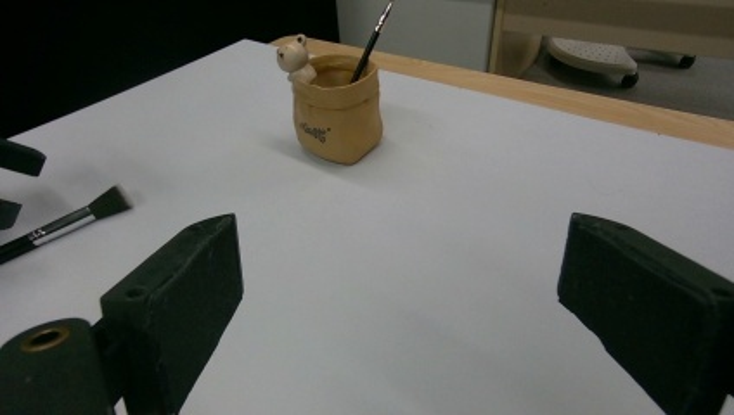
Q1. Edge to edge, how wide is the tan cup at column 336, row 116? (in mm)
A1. around 75 millimetres

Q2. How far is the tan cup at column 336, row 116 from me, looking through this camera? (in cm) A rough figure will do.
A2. around 31 centimetres

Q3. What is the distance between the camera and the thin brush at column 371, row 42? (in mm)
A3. around 332 millimetres

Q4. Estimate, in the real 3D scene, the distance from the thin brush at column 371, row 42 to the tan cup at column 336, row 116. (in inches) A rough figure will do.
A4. around 3 inches

